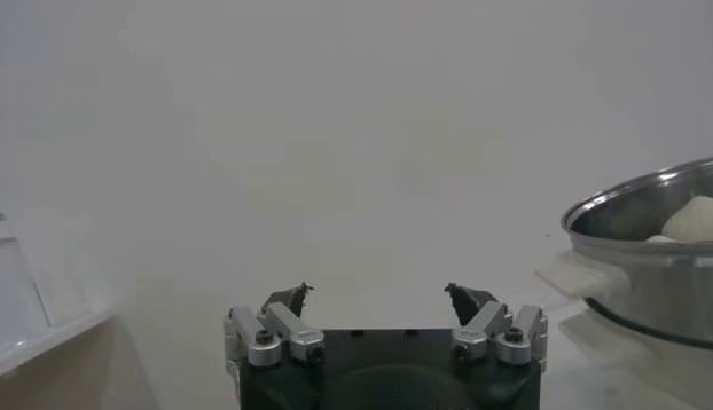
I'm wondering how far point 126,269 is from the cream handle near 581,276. 670 mm
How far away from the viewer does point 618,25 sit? 601 mm
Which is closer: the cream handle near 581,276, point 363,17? The cream handle near 581,276
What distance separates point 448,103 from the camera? 618 mm
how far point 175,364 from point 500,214 629 mm
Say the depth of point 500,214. 647 mm
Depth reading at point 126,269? 642 mm
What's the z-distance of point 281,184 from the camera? 630 mm
